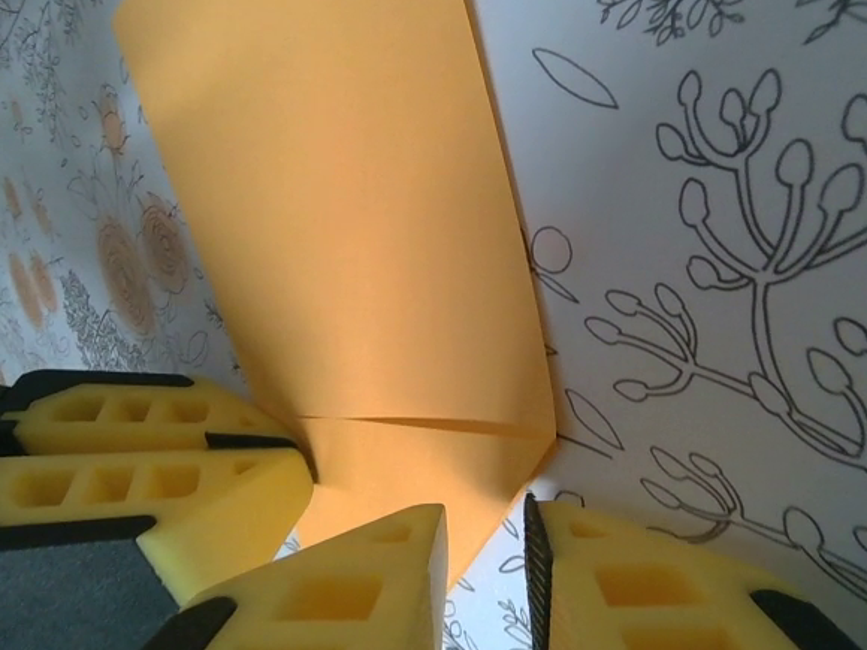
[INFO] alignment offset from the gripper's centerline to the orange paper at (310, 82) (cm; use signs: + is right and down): [-3.2, -6.4]
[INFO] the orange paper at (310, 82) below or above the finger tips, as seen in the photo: above
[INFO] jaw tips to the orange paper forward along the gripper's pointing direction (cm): 4.2
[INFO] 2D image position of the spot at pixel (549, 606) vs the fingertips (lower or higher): lower
